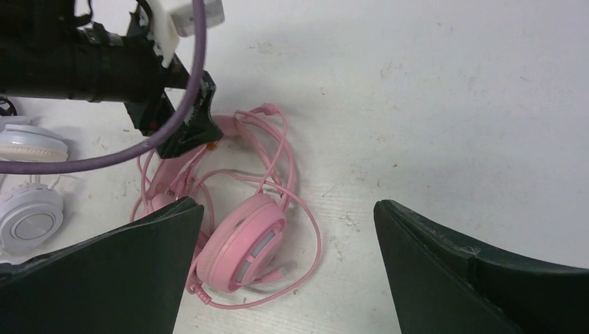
To stop the pink headphones @ 236,250 from being pushed sideways into the white headphones @ 31,207, which side of the pink headphones @ 236,250 should a stopper go on, left or right, as the camera sees it? Return JSON.
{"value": "left"}
From the camera's view, would pushing the pink headphones @ 236,250 on its left side make it slide toward the white headphones @ 31,207? Return JSON.
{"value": "no"}
Suppose the lens is sharp at the distance of the pink headphones @ 236,250. Is the white headphones @ 31,207 blurry from being in front of the focus or behind the focus? Return JSON.
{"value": "behind the focus"}
